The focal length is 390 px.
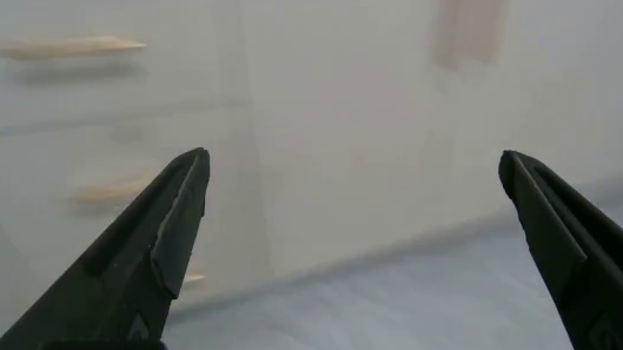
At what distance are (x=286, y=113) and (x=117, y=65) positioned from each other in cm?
27.3

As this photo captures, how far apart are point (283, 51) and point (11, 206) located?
490mm

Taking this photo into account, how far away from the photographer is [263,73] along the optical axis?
0.633 metres

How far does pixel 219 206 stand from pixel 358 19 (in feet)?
1.401

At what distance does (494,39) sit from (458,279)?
0.606m

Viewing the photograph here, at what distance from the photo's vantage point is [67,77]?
1.767ft

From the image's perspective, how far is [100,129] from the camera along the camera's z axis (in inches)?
23.36

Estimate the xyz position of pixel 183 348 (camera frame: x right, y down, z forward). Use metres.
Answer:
(-0.284, 0.385, 0.866)

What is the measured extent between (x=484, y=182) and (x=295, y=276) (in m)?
0.547

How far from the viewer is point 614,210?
110.1 cm

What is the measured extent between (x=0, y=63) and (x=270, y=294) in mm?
701

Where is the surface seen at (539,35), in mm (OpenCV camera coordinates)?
(481, -293, 775)

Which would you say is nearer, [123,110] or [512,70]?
[123,110]

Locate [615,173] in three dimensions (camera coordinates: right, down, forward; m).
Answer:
(0.968, -0.004, 1.163)

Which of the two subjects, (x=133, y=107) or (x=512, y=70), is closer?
(x=133, y=107)

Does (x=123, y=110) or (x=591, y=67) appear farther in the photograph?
(x=591, y=67)

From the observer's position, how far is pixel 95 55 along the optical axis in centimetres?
53.7

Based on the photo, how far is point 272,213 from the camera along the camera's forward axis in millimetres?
805

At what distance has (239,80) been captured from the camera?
62.6 centimetres

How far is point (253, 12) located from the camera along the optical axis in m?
0.576

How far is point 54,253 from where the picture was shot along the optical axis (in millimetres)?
683
